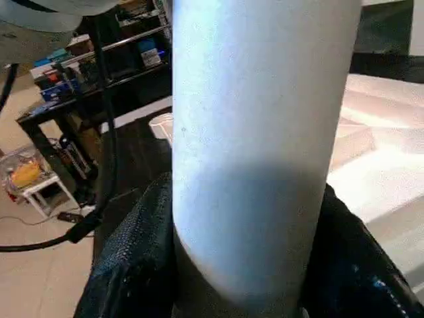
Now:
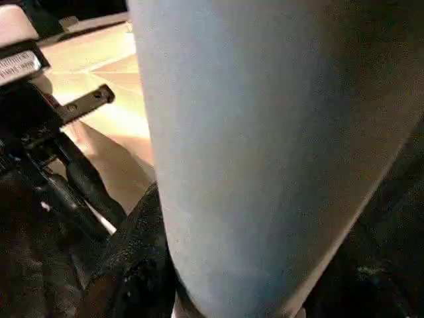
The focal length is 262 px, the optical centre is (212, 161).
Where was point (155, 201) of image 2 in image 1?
on the gripper
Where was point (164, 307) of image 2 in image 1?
on the gripper
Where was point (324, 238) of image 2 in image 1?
on the gripper
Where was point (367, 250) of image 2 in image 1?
on the gripper
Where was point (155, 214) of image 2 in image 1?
on the gripper
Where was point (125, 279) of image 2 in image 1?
on the gripper
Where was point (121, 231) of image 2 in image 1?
on the gripper
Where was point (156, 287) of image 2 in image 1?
on the gripper
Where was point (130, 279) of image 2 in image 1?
on the gripper
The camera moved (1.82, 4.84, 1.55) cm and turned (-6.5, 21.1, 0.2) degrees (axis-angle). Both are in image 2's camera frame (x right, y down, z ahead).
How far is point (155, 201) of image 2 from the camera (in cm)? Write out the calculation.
Same point in image 1: it moves with the camera, so can't triangulate
Estimated depth ≈ 8.6 cm
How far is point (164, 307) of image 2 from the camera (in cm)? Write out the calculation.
Same point in image 1: it moves with the camera, so can't triangulate
Estimated depth ≈ 7.3 cm
